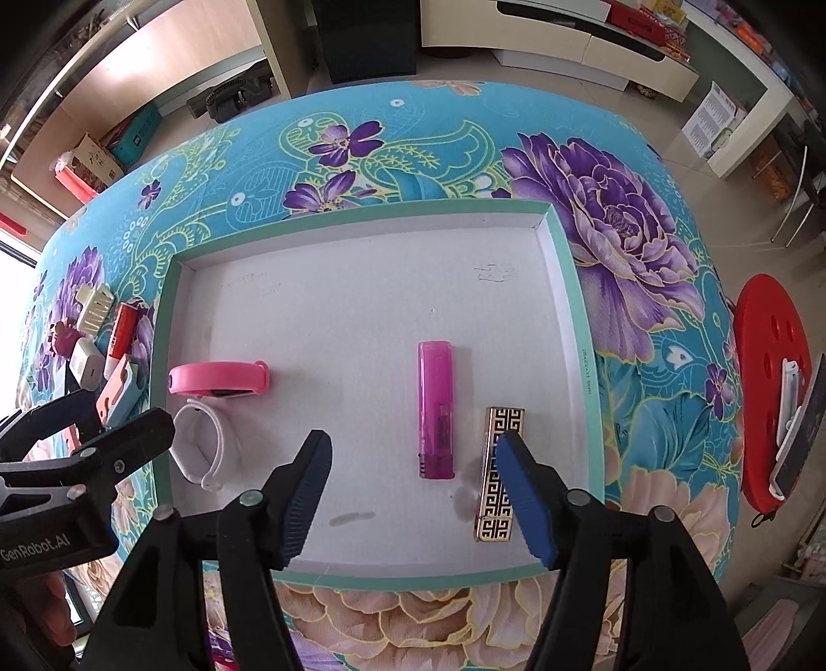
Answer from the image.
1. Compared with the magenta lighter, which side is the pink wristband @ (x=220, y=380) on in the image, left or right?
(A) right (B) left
(B) left
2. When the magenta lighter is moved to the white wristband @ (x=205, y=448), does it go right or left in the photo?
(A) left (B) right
(A) left
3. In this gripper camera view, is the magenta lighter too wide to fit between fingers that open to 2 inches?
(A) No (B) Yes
(A) No
